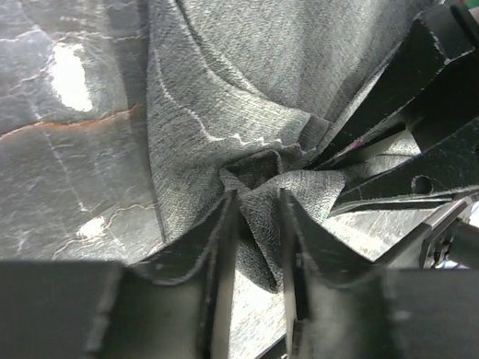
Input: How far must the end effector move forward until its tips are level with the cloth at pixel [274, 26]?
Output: 7.7 cm.
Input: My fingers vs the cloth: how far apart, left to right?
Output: Right 0.7 cm.
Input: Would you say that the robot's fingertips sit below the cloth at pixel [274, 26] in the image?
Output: Yes.
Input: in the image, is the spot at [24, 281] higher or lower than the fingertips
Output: Lower.
